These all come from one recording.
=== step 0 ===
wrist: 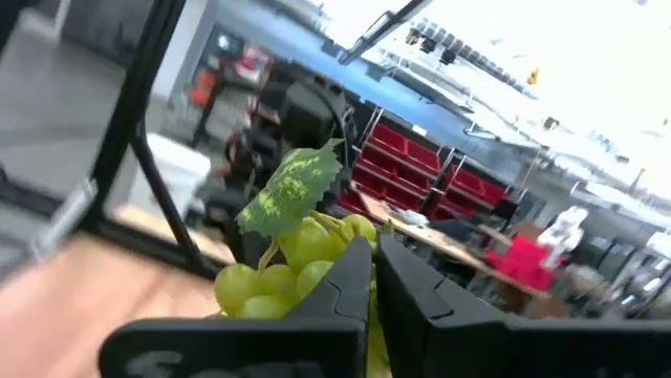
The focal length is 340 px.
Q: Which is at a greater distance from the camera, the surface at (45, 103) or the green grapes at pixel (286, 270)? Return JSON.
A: {"answer": "surface at (45, 103)"}
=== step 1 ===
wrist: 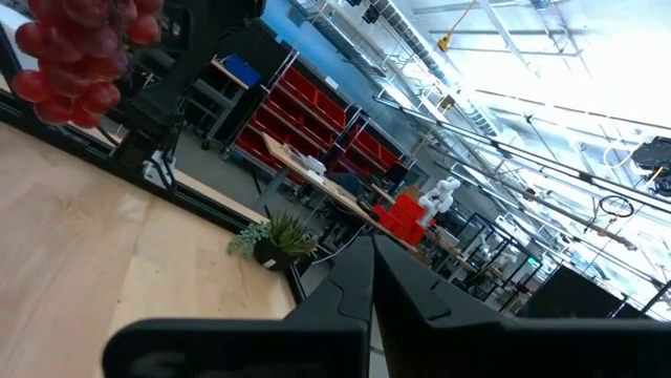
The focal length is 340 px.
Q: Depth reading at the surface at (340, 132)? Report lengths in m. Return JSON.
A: {"answer_m": 4.74}
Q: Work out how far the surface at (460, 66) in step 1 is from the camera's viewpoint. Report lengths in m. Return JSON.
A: {"answer_m": 4.34}
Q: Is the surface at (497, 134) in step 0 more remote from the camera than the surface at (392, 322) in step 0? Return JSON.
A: {"answer": true}
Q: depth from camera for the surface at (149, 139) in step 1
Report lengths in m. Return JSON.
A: {"answer_m": 0.61}
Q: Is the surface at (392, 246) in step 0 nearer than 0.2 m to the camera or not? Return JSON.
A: {"answer": true}
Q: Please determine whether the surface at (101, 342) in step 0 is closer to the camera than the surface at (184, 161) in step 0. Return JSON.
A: {"answer": true}
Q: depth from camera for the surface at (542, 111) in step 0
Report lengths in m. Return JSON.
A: {"answer_m": 4.35}
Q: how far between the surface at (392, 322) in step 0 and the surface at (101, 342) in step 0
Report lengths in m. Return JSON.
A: {"answer_m": 0.53}
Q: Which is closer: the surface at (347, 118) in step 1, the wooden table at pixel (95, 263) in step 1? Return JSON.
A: {"answer": "wooden table at pixel (95, 263) in step 1"}
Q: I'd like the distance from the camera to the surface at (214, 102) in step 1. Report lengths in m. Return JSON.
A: {"answer_m": 4.13}
